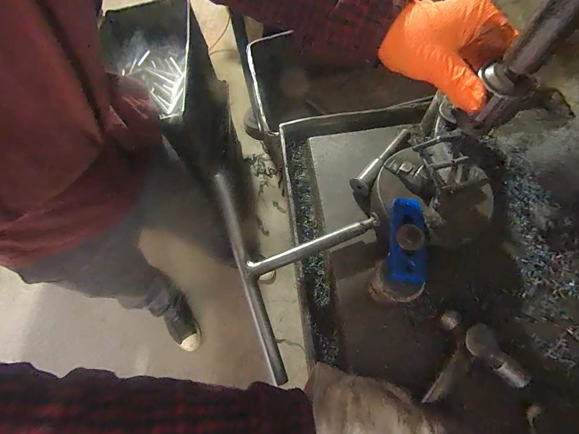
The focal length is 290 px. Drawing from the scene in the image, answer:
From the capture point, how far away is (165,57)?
42.38 inches

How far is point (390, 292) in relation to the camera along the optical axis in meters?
0.37

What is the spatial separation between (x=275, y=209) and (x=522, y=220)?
1088 millimetres

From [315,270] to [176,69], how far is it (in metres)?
0.99

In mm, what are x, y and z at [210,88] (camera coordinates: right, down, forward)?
(-348, -570, 1279)

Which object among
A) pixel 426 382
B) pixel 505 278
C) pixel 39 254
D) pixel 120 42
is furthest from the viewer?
pixel 120 42

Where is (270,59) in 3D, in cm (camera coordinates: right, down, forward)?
(-5.5, -44.9, 82.7)

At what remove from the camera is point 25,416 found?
190 mm

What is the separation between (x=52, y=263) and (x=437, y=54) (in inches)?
27.78

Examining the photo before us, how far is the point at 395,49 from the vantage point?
29.2cm

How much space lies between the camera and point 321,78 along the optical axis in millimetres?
831

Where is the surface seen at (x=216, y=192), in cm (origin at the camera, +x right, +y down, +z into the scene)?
(-24.7, -8.2, 97.4)

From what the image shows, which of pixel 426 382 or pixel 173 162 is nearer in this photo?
pixel 426 382

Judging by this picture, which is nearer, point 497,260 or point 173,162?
point 497,260

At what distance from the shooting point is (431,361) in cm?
38.9

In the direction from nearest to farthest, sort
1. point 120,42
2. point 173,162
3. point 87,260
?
point 87,260 → point 173,162 → point 120,42

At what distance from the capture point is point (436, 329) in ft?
1.30

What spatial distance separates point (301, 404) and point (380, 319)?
0.624ft

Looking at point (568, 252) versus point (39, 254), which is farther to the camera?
point (39, 254)

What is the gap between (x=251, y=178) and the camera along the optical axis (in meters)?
1.55

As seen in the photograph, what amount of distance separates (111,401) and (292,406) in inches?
6.50

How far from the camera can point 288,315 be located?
120.0 cm

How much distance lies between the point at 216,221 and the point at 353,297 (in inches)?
26.93
